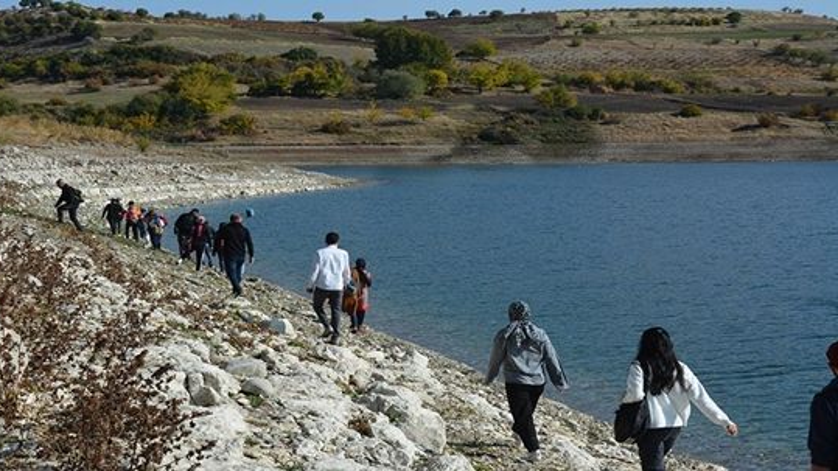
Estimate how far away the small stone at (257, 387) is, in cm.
982.8
